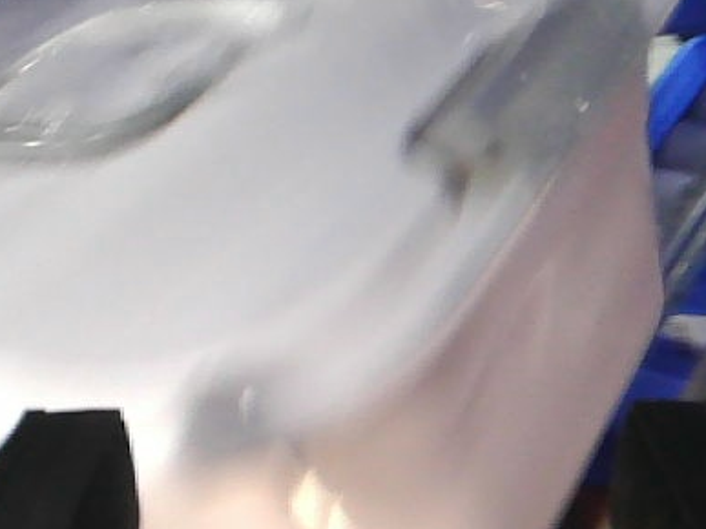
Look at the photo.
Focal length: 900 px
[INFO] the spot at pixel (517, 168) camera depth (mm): 191
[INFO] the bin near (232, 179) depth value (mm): 215
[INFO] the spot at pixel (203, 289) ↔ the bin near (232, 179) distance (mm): 42
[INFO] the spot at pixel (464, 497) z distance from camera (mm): 222
